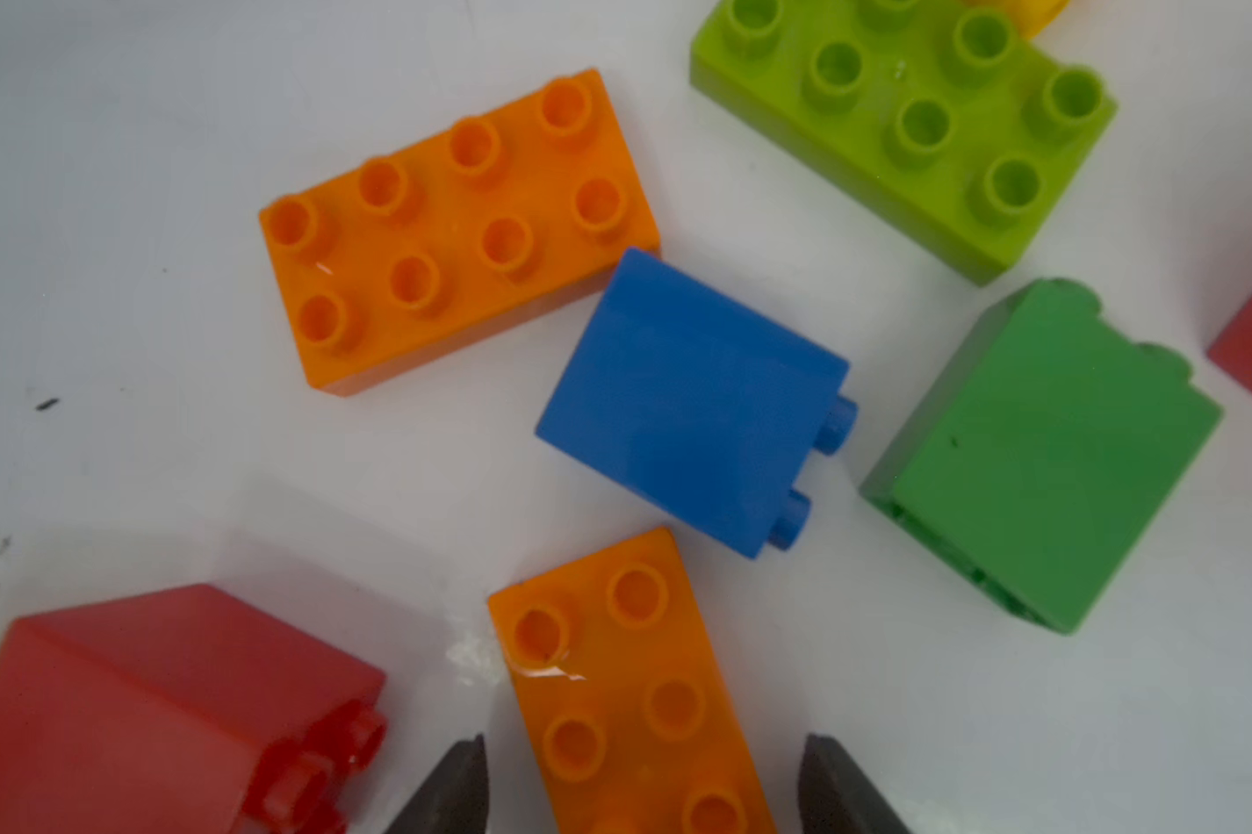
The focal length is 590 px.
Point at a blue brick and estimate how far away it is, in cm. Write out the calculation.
Location: (697, 398)
Endpoints: (579, 342), (803, 461)
Apparent size = sqrt((803 - 579)^2 + (461 - 342)^2) = 254 px
Actual size ≈ 3.7 cm
Depth = focal length * actual size / apparent size = 590 * 3.7 / 254 = 8.6 cm
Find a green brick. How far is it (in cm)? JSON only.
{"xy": [896, 83], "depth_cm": 9.5}
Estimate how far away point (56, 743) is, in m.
0.075
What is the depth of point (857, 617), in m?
0.099
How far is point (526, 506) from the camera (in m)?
0.103
